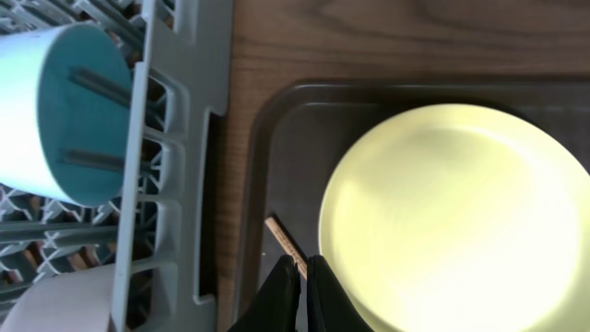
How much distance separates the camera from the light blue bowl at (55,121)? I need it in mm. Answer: Estimated at 158 mm.
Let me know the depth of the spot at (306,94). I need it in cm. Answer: I'd say 26 cm.
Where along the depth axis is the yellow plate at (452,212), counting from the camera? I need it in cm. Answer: 21 cm, roughly.
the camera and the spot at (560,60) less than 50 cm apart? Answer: yes
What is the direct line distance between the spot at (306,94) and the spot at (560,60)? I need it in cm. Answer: About 19 cm apart.
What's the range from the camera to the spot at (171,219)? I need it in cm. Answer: Its depth is about 20 cm.
